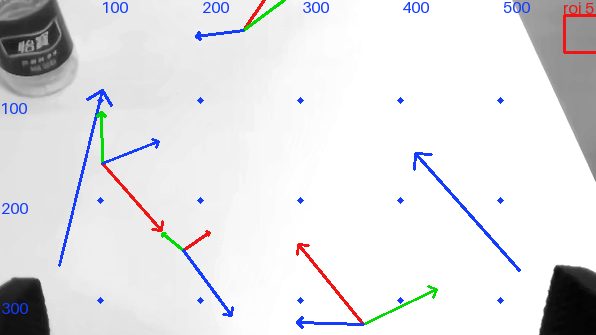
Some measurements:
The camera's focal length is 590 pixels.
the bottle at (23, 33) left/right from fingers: 18.2 cm to the left
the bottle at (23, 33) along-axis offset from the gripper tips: 32.3 cm
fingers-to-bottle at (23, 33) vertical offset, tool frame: 1.1 cm up
